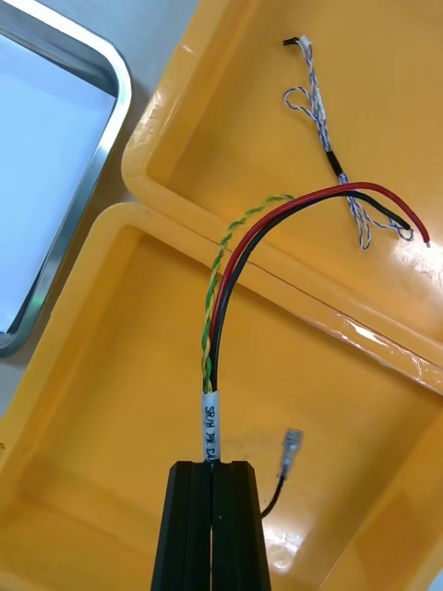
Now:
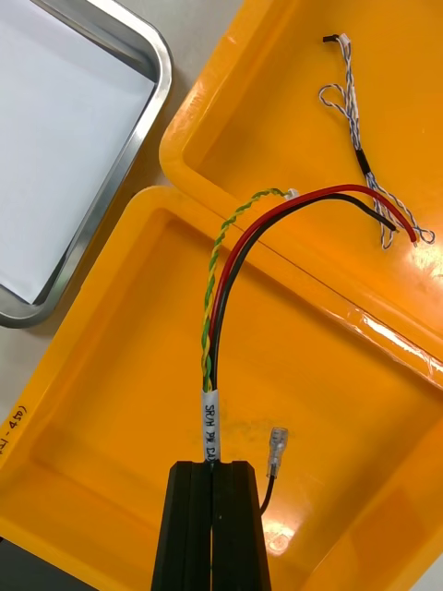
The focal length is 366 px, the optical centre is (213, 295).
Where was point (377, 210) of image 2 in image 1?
[353, 211]
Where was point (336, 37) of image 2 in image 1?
[296, 40]
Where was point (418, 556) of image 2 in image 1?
[425, 565]
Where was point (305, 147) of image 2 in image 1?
[274, 152]
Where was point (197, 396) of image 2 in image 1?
[184, 415]
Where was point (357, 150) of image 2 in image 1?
[328, 152]
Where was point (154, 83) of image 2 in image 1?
[115, 98]
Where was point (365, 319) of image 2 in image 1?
[348, 324]
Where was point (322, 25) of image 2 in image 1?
[281, 29]
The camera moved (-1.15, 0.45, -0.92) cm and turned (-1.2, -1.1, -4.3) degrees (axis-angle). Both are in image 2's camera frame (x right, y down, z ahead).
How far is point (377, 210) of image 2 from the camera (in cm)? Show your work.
Match in image 1: (353, 211)
Lens distortion: small
Corrected for the turn = (353, 211) rotated by (1.2, 1.1, 4.3) degrees = (368, 213)
Parallax in x = 368 - 377 = -9 px, too small to triangulate
Estimated depth ≈ 29.8 cm
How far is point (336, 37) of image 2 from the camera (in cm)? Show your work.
Match in image 1: (296, 40)
Lens distortion: small
Corrected for the turn = (296, 40) rotated by (1.2, 1.1, 4.3) degrees = (324, 34)
Parallax in x = 324 - 336 = -12 px
Pixels from centre = 324 - 213 = 111 px
Depth = (focal length · move right - pixels from centre · move ahead) / parallax = (366 · (-1.15) - 111 · (-0.92)) / (-12) = (-420.9 - (-102.12)) / (-12) = -318.78 / (-12) = 26.6 cm
